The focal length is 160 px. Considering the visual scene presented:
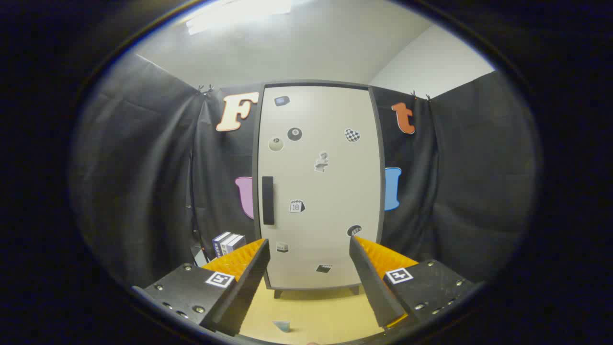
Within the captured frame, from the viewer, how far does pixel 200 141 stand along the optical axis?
0.83m

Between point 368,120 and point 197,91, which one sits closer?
point 368,120

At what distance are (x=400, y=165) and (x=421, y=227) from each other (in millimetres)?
587

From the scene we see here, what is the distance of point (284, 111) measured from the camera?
0.43m

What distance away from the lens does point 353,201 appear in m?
0.43

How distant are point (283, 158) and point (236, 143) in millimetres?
605

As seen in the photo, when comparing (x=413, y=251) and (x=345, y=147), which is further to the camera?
(x=413, y=251)

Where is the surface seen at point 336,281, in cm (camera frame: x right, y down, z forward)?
(9.3, 42.0, 43.6)

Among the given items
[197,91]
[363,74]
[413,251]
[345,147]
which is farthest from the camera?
[363,74]

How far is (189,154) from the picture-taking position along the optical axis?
0.80m

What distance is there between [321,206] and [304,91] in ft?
1.35

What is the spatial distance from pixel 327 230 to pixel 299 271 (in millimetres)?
202

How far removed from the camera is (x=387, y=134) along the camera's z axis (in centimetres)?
92.2

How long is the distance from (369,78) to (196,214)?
9.790 feet

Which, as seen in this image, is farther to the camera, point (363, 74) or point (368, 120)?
point (363, 74)

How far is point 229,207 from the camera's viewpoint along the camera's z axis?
85.8 centimetres

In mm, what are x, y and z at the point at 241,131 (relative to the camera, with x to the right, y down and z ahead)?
(-424, -332, 860)

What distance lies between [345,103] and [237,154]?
0.70 metres

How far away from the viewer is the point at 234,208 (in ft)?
2.82

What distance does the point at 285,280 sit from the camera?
0.44 metres

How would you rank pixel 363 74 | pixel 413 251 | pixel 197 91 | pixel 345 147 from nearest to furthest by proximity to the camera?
1. pixel 345 147
2. pixel 197 91
3. pixel 413 251
4. pixel 363 74

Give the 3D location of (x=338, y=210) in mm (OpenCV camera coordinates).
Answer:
(79, 101, 427)

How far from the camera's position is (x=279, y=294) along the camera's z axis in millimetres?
484
